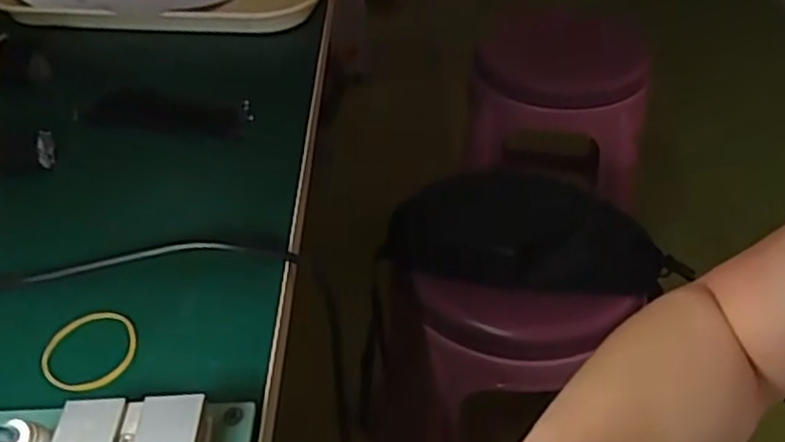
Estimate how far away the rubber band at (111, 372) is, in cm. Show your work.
Edge pixels: (42, 352), (136, 352)
Actual size ≈ 4.4 cm
Apparent size = 136 − 42 = 94 px
Focal length ≈ 740 px
Depth = focal length × actual size ÷ apparent size = 740 × 4.4 ÷ 94 = 34.6 cm
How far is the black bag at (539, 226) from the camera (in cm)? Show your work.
Edge pixels: (389, 228), (693, 271)
Actual size ≈ 33.2 cm
Apparent size = √((693 − 389)² + (271 − 228)²) = 307 px
Depth = focal length × actual size ÷ apparent size = 740 × 33.2 ÷ 307 = 80.0 cm
